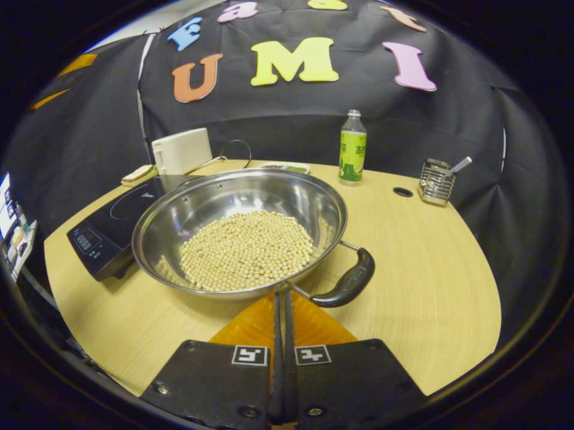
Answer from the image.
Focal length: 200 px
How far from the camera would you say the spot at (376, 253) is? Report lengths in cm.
About 25.1 centimeters.
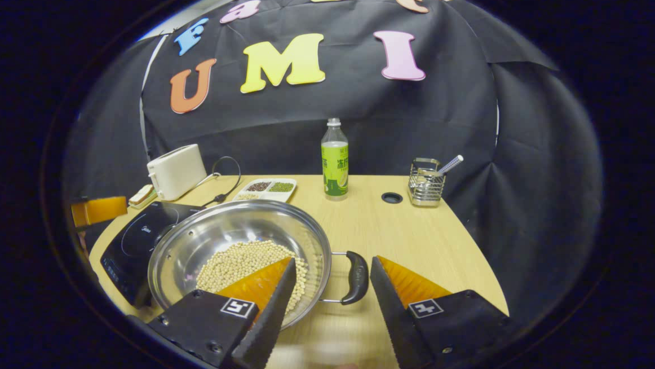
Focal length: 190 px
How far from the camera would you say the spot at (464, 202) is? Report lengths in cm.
About 69.7 centimeters.
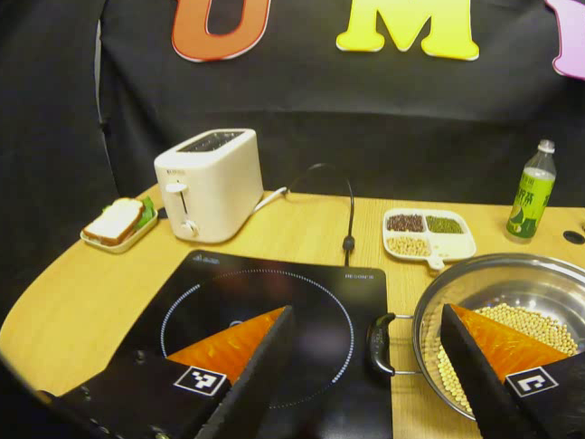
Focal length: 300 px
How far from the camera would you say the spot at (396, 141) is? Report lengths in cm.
About 62.0 centimeters.
